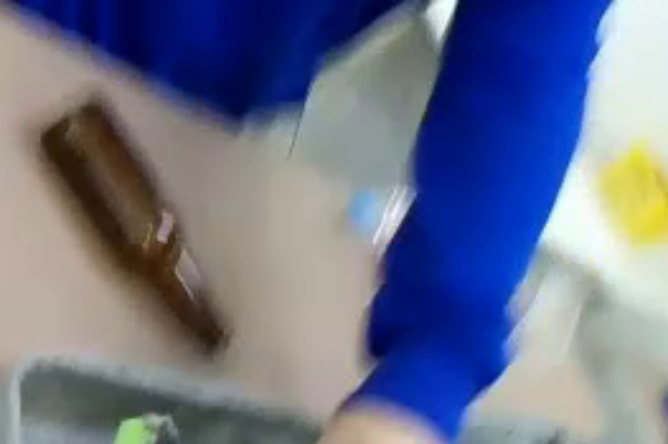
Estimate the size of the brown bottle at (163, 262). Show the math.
Actual size ≈ 19.0 cm
Endpoints: (65, 117), (219, 344)
Size in the image = √((219 - 65)² + (344 - 117)²) = 274 px
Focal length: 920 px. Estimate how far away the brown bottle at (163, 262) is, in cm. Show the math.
Distance = focal length · actual size / size in the image = 920 · 19.0 / 274 = 63.8 cm
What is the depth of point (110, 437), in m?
0.515
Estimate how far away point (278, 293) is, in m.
0.788
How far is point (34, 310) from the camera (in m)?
0.537
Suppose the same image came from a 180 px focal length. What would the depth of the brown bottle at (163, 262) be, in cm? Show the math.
Distance = focal length · actual size / size in the image = 180 · 19.0 / 274 = 12.5 cm
